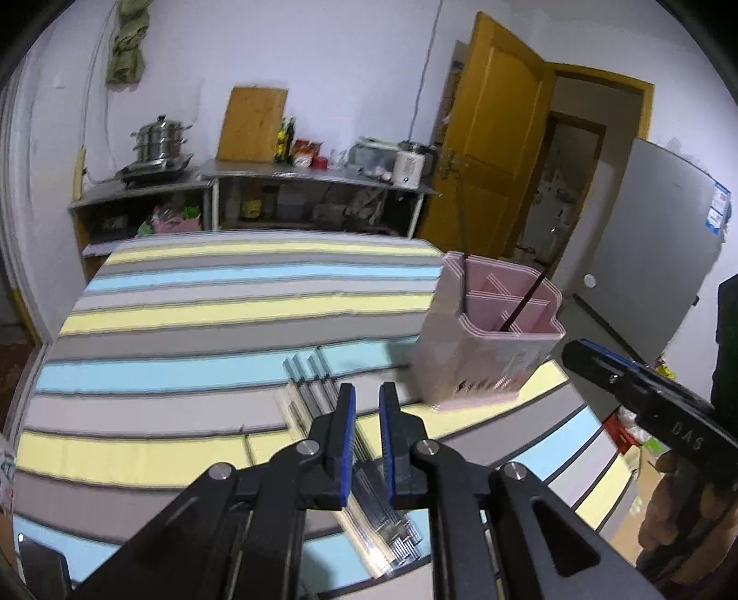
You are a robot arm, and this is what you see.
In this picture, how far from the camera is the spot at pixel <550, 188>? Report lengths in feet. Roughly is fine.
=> around 10 ft
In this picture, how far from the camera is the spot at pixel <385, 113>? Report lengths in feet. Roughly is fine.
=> around 5 ft
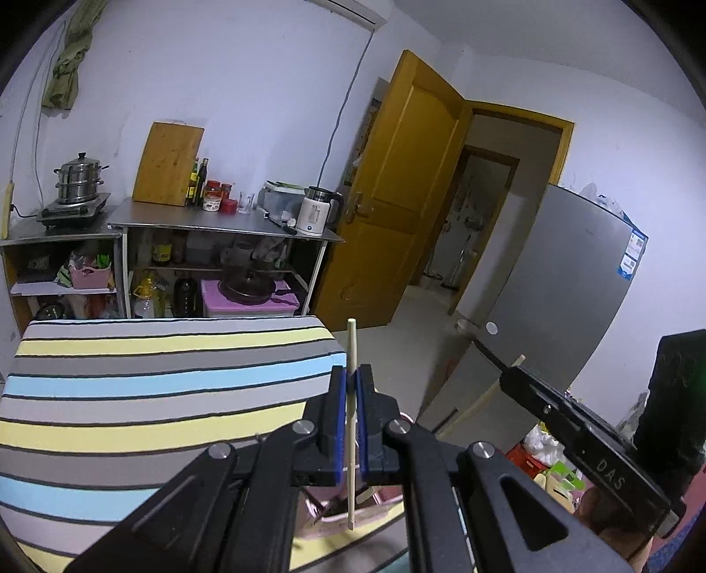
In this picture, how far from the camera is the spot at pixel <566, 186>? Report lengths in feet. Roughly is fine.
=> around 4 ft
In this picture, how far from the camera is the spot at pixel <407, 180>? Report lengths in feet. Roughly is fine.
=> around 5 ft
